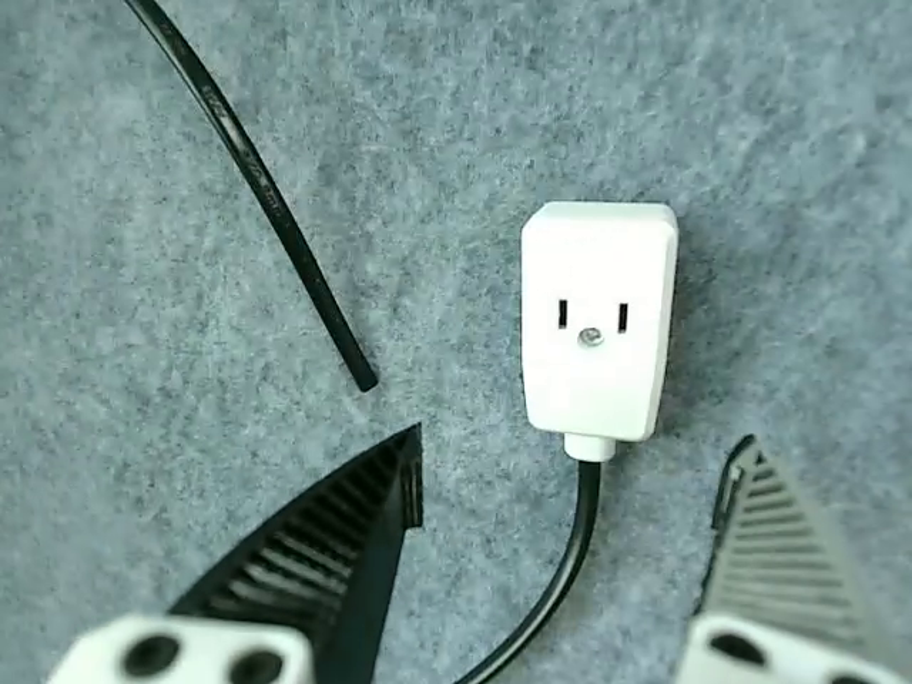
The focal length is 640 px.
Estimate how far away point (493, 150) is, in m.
0.14
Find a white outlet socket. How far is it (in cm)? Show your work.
Location: (597, 321)
Endpoints: (599, 203), (599, 460)
Span in the image = 460 - 203 = 257 px
Real span ~ 5.5 cm
Depth = focal length * real span / span in the image = 640 * 5.5 / 257 = 13.7 cm
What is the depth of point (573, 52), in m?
0.13
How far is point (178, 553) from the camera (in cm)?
21.0
